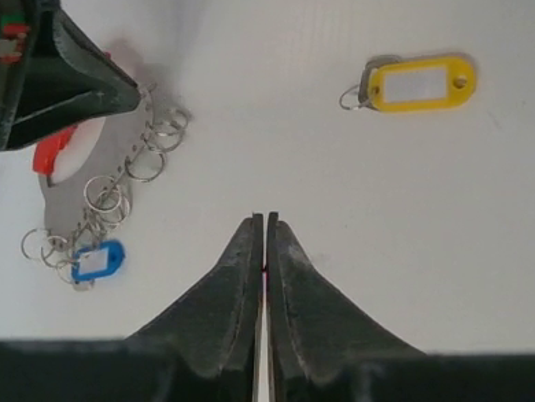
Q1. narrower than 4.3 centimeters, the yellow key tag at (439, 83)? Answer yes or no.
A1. yes

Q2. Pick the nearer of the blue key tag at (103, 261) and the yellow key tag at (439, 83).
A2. the yellow key tag

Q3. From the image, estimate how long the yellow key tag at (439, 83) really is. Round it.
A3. approximately 5 centimeters

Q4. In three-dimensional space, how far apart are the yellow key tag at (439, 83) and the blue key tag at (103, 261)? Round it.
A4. approximately 24 centimeters

